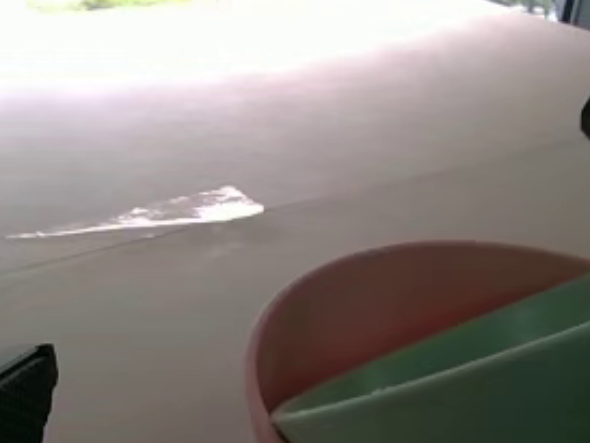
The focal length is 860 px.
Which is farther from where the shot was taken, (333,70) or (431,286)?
(333,70)

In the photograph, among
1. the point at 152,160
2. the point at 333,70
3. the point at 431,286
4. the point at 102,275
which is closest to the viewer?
the point at 431,286

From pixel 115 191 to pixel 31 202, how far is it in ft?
0.13

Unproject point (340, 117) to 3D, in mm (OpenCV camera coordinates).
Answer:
(28, -64, 557)

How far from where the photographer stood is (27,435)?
88 mm

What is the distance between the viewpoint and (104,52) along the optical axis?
0.64 m

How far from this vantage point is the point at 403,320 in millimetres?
252

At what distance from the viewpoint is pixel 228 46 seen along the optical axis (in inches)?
27.11

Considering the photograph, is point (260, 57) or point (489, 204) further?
point (260, 57)

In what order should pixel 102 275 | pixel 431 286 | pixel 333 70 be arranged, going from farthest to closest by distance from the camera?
pixel 333 70 → pixel 102 275 → pixel 431 286

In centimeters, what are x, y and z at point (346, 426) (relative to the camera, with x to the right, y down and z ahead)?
(0.9, 3.7, 15.6)

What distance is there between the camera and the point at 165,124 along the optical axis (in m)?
0.52

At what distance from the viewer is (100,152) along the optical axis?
46.7 cm

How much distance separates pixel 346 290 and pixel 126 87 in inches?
14.53

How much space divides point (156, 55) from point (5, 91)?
5.32 inches

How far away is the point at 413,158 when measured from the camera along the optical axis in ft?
1.65

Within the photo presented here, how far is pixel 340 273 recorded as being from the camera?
0.24m

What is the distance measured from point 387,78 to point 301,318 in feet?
1.45

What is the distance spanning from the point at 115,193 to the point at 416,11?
501 mm

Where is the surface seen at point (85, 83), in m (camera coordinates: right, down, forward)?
(-0.135, -0.089, 0.575)

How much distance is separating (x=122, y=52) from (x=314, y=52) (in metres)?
0.15

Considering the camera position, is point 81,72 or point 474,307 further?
point 81,72

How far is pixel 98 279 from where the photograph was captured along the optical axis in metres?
0.34
